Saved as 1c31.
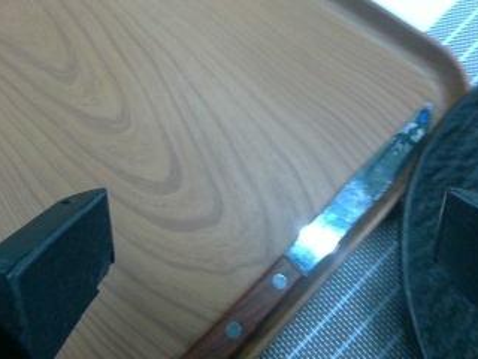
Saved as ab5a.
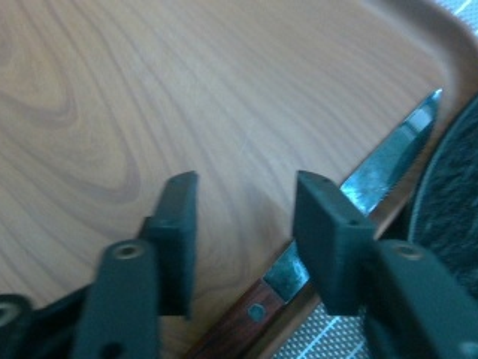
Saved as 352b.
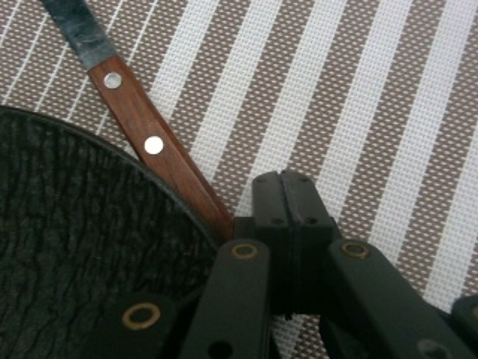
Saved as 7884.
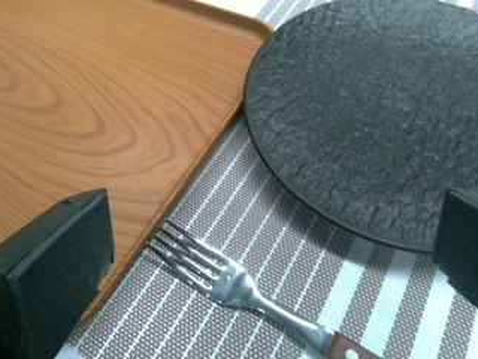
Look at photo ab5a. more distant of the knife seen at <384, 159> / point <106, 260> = The knife seen at <384, 159>.
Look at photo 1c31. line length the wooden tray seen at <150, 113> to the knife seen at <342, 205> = 11 cm.
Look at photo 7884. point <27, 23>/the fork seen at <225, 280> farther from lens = Point <27, 23>.
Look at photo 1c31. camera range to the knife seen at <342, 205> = 15 cm.
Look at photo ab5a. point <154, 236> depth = 7 cm.
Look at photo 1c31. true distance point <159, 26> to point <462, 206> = 18 cm.
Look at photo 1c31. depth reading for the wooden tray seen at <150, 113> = 18 cm.
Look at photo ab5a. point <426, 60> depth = 15 cm.
